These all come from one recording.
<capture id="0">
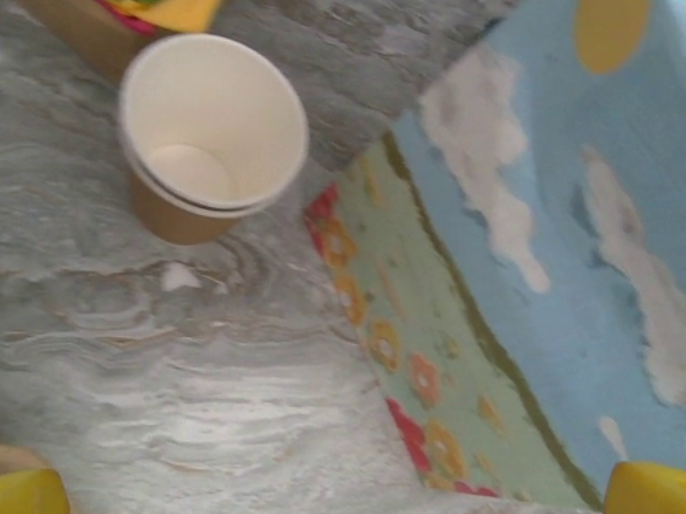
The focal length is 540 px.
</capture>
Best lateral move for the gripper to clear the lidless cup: right.
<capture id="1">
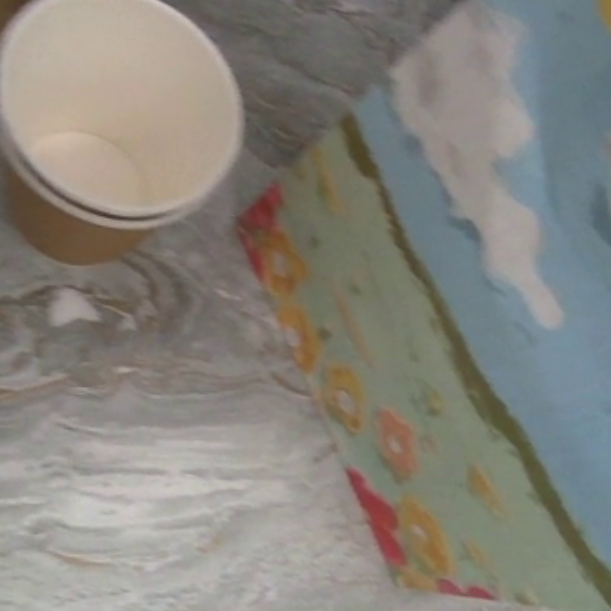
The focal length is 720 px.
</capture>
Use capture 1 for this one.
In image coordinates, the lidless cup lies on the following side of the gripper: left.
